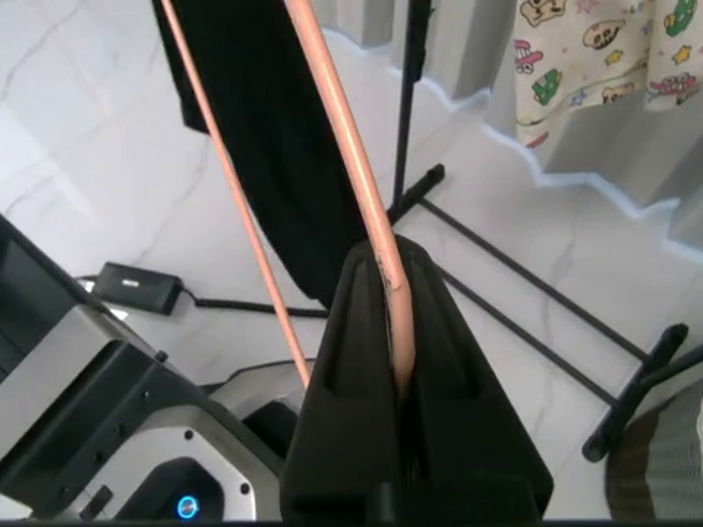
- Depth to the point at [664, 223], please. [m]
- 1.239 m
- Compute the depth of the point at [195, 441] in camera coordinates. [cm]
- 35.5 cm
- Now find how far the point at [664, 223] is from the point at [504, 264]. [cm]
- 44.7 cm
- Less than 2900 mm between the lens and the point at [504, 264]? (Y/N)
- Y
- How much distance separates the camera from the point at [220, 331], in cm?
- 113.7 cm
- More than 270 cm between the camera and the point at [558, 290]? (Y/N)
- N
